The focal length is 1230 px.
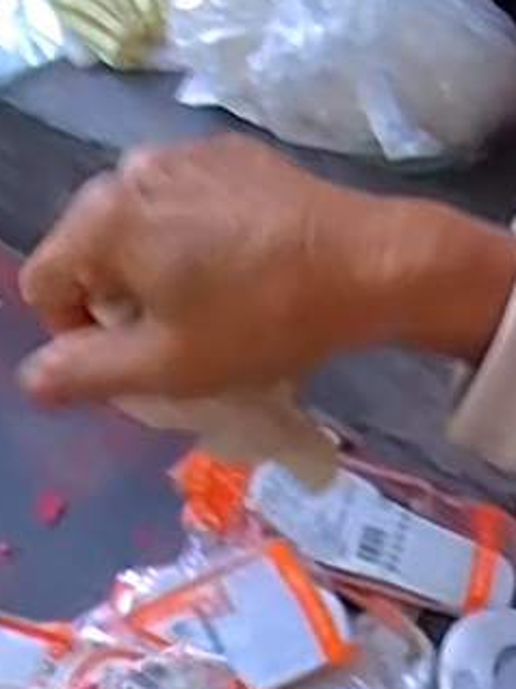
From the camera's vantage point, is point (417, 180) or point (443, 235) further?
point (417, 180)

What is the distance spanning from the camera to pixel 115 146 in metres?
0.774

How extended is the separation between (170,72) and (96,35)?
2.11 inches

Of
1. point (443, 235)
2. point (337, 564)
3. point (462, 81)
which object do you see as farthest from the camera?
point (337, 564)

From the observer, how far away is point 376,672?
74.6 cm

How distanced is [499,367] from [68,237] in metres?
0.123

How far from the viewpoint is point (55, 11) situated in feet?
2.643

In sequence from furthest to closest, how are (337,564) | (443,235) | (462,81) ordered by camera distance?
(337,564), (462,81), (443,235)

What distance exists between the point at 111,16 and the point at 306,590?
39.1cm

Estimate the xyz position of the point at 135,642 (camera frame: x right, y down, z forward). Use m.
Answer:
(-0.073, 0.176, 0.730)

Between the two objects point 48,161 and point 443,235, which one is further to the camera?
point 48,161

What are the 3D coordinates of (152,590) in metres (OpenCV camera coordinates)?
(-0.066, 0.153, 0.768)

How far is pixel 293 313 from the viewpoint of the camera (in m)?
0.313

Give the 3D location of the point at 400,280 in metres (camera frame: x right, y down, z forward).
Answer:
(0.036, -0.016, 0.310)

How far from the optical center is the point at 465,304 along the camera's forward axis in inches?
12.29

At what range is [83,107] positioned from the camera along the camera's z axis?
2.566 ft

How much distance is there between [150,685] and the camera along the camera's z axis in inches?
28.24

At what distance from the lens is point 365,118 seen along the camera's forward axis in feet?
2.303

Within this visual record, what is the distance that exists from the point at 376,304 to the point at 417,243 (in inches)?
0.75

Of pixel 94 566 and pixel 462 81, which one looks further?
pixel 94 566

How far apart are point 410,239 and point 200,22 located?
43.3 cm

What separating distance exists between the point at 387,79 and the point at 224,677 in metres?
0.358

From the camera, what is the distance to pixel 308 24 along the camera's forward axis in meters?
0.683
